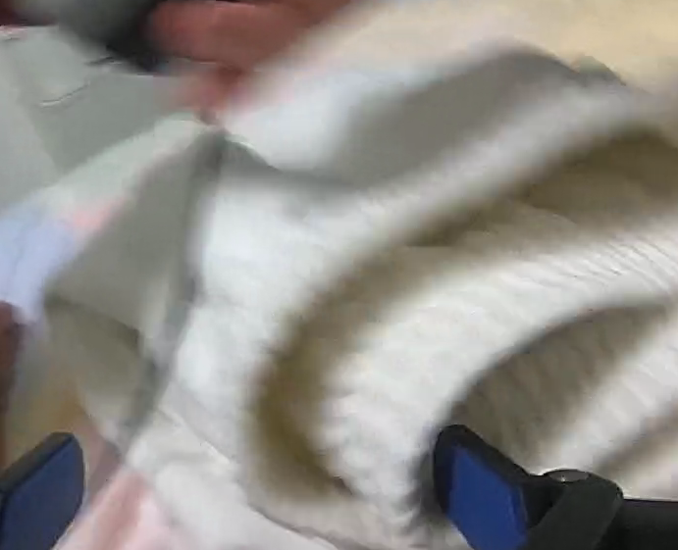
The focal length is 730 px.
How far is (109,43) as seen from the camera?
0.167 meters

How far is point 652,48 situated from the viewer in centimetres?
45.1

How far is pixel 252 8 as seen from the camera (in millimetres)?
161

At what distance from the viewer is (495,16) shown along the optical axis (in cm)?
56.9

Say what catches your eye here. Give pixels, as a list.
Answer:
- cream ribbed knit sweater (543, 292)

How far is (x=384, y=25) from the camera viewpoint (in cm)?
63.8
